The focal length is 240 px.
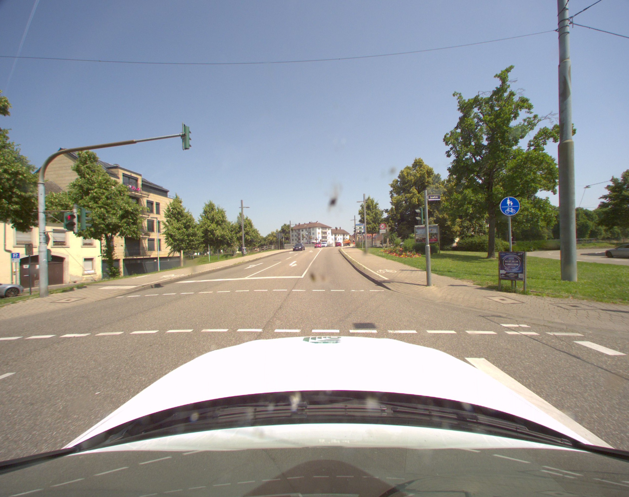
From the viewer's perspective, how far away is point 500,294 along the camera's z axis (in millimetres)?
7247

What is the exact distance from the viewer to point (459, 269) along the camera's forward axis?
1240 cm

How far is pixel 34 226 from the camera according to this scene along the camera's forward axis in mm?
13058

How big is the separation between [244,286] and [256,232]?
3157 centimetres

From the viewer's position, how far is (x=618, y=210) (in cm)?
4359

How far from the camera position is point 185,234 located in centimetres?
2355

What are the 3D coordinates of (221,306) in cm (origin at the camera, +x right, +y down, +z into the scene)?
(-268, 163, 650)

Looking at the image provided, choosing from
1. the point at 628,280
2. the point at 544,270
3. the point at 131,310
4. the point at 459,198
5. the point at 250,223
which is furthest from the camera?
the point at 250,223

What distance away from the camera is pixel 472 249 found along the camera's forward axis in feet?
129

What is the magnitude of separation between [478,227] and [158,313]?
4619 cm

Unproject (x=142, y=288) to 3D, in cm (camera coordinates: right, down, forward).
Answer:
(-780, 179, 1041)

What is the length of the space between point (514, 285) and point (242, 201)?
3020cm

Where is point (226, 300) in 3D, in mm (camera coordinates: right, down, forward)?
(-2845, 1629, 7235)

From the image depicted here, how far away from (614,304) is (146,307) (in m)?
12.5

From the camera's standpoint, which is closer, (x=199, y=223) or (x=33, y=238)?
(x=33, y=238)

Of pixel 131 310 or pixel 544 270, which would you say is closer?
pixel 131 310

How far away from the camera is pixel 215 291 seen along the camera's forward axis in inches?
361

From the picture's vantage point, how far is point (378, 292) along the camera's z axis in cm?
813

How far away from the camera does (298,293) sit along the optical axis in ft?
26.4

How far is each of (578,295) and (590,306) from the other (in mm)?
1028

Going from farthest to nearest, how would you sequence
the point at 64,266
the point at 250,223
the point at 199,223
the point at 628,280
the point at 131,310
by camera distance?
the point at 250,223, the point at 199,223, the point at 64,266, the point at 628,280, the point at 131,310

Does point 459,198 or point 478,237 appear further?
point 478,237

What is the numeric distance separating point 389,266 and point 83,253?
3086 cm
